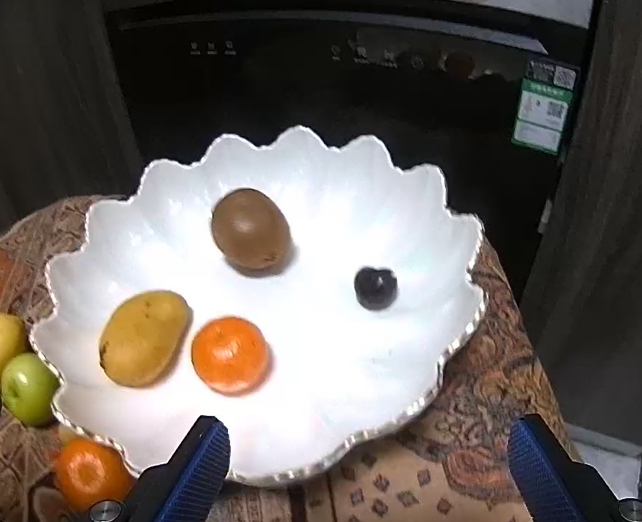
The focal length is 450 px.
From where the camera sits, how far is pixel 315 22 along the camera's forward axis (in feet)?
1.293

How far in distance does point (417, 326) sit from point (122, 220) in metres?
0.235

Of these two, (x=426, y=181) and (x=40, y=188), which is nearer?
(x=426, y=181)

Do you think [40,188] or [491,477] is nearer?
[491,477]

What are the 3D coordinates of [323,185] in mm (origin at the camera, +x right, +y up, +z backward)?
(2, 61, -355)

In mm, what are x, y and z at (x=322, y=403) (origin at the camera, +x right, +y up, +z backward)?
(0, -83, -249)

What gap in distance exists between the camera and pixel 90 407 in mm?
211

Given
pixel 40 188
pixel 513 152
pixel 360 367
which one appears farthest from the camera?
pixel 40 188

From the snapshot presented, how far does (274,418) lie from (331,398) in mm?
36

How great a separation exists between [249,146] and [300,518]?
28.3cm

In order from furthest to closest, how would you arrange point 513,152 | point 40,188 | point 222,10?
point 40,188
point 222,10
point 513,152

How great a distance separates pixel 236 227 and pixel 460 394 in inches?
7.23

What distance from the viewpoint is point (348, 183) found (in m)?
0.347

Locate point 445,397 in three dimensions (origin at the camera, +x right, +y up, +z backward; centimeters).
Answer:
(7.4, -8.1, -24.8)

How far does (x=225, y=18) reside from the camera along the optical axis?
435 millimetres

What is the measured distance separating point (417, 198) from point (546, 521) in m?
0.254

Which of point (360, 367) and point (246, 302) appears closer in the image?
point (360, 367)

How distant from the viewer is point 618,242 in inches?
14.90

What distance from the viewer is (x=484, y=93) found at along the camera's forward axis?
0.362m

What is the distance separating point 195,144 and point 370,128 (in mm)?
269

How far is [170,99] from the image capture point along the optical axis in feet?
1.827

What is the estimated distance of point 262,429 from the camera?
242 millimetres

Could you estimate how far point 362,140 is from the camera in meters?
0.339
